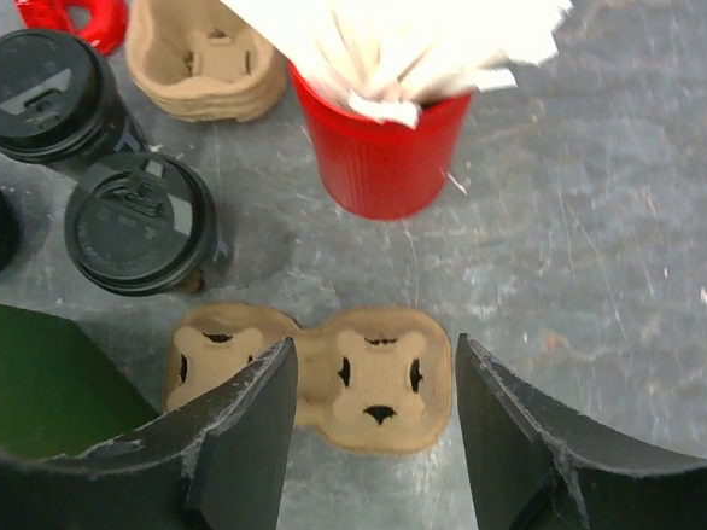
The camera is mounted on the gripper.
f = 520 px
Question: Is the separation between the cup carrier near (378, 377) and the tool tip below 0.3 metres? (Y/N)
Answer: Y.

